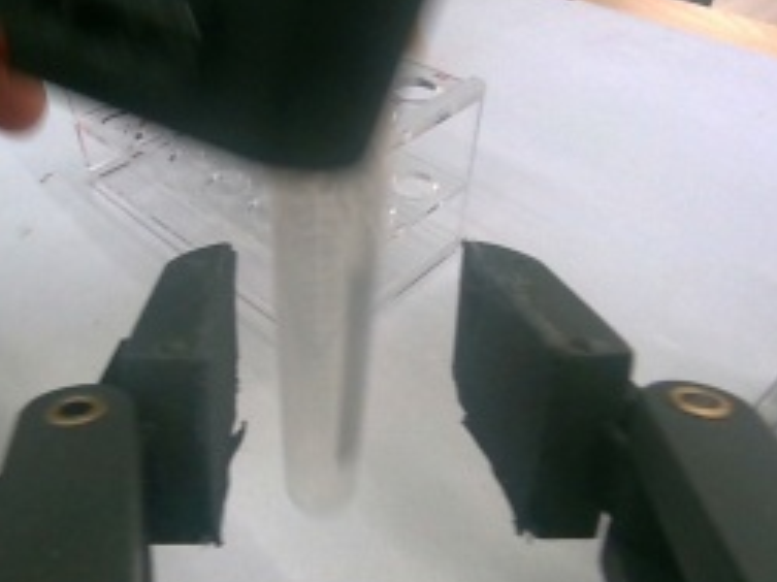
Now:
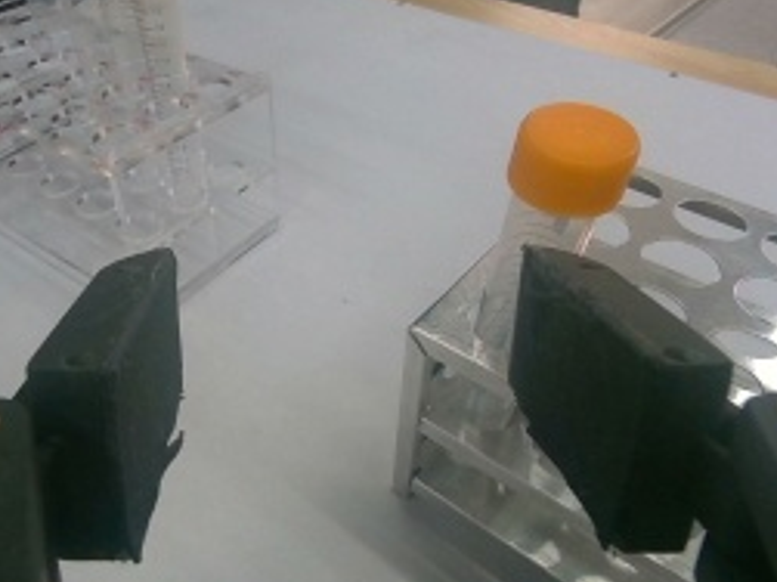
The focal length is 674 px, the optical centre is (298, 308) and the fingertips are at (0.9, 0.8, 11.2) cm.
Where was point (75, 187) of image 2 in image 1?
[244, 191]
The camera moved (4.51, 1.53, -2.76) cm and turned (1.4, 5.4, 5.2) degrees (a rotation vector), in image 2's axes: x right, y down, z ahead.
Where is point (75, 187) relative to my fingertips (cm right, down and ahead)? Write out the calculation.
Match in image 1: (244, 191)
Lens distortion: small
Corrected for the turn = (244, 191) rotated by (-1.4, -5.4, -5.2) degrees = (170, 215)
Parallax in x = 170 − 75 = 95 px
Pixels from centre = 170 − 298 = -128 px
Depth = (focal length × move right − pixels from centre × move ahead) ÷ parallax = (674 × 4.51 − (-128) × (-2.76)) ÷ 95 = (3039.74 − 353.28) ÷ 95 = 2686.46 ÷ 95 = 28.3 cm
Right of the camera = (x − centre x) × depth ÷ focal length = (75 − 298) × 28.3 ÷ 674 = -9.4 cm
Down from the camera = (y − centre y) × depth ÷ focal length = (187 − 308) × 28.3 ÷ 674 = -5.1 cm
From the fingertips = (right, down, depth) − fingertips = (-9.4, -5.1, 28.3) − (0.9, 0.8, 11.2) = (-10.3, -5.9, 17.1) cm
Would the fingertips close on that exact spot? no
